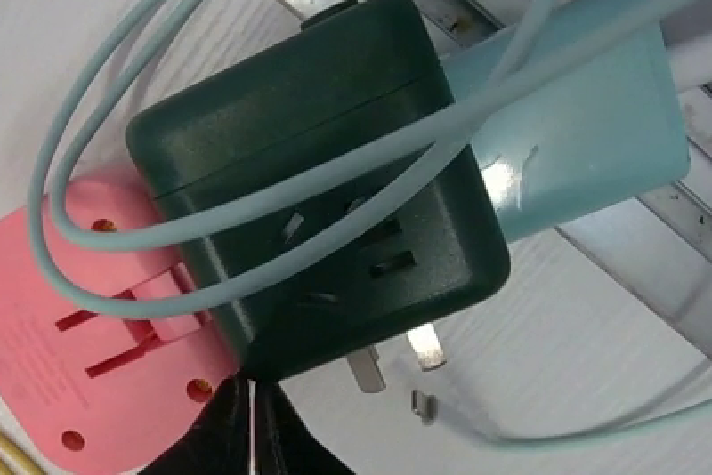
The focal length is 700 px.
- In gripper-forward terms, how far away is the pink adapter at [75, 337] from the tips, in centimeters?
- 1.3 centimeters
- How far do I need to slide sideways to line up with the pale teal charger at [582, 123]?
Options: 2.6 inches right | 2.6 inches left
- 2.6 inches right
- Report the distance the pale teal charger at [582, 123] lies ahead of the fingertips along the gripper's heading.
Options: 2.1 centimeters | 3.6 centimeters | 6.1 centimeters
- 3.6 centimeters
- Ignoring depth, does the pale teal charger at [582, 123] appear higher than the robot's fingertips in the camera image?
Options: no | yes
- yes
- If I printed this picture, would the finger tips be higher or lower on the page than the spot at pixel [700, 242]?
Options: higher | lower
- lower
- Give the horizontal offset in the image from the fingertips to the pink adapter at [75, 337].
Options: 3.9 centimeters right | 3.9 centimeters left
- 3.9 centimeters left
